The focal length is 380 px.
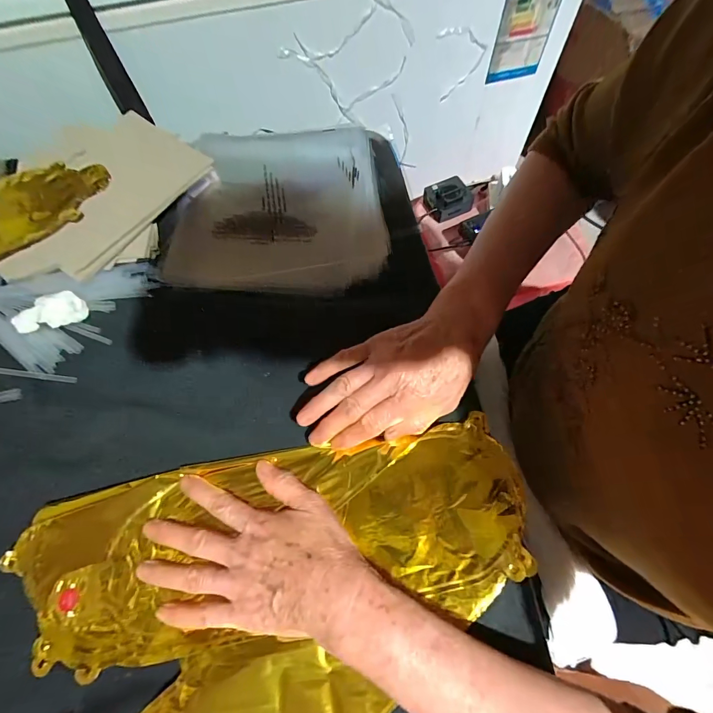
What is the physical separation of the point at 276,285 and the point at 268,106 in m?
0.40

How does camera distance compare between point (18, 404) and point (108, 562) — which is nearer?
point (108, 562)

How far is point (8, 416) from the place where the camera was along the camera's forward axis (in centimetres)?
35.7

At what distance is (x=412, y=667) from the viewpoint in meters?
0.23

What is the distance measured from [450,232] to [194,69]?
0.49 m

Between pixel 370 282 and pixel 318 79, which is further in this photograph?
pixel 318 79

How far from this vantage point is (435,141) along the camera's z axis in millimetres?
749

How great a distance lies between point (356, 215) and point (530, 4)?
1.575 ft

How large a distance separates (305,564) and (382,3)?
0.69 metres

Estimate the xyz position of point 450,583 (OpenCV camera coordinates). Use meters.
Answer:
(0.073, 0.177, 0.295)

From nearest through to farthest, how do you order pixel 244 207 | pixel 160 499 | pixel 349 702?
pixel 349 702 < pixel 160 499 < pixel 244 207

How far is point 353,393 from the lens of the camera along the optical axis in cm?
31.8

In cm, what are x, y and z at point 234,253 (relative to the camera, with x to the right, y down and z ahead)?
(-14.0, -11.8, 43.2)

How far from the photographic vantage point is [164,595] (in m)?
0.30

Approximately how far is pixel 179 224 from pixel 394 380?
0.32 metres

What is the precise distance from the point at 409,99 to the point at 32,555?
2.601 ft

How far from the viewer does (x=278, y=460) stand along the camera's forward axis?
340mm

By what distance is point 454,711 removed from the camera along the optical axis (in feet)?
0.73

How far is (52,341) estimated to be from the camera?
0.39 meters

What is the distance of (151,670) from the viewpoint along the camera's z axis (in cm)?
27.8

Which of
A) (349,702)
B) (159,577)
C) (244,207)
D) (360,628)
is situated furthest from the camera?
(244,207)

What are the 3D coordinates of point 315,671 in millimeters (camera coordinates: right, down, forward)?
(-30, 231, 277)

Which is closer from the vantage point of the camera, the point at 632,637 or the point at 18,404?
the point at 18,404
